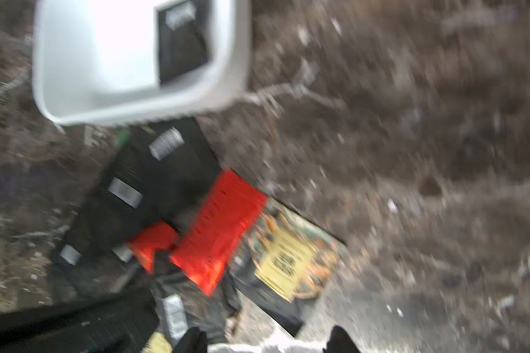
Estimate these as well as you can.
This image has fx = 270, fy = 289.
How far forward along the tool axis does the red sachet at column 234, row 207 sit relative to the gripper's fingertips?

roughly 0.165 m

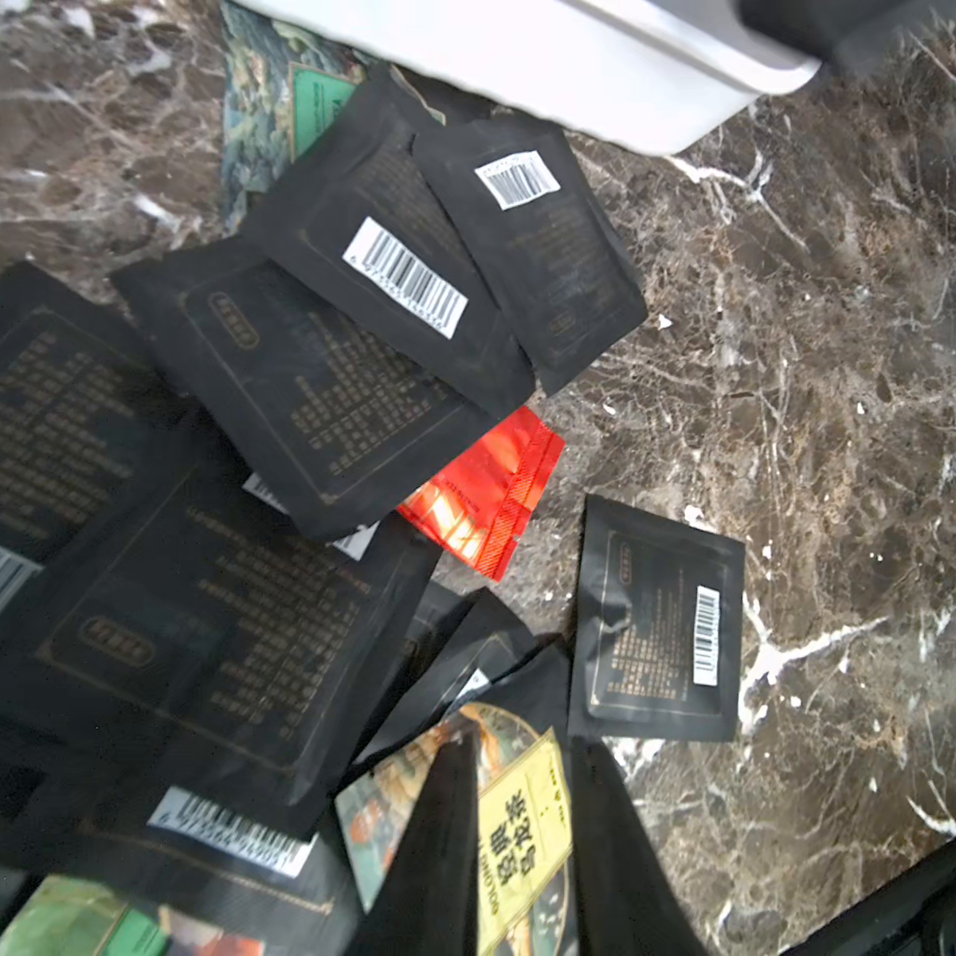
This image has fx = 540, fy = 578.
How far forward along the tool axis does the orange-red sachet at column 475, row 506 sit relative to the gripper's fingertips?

roughly 0.084 m

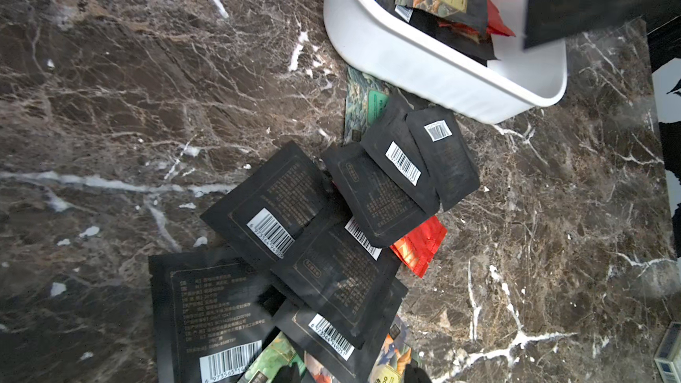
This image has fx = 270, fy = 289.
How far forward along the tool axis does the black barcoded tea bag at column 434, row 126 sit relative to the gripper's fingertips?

roughly 0.203 m

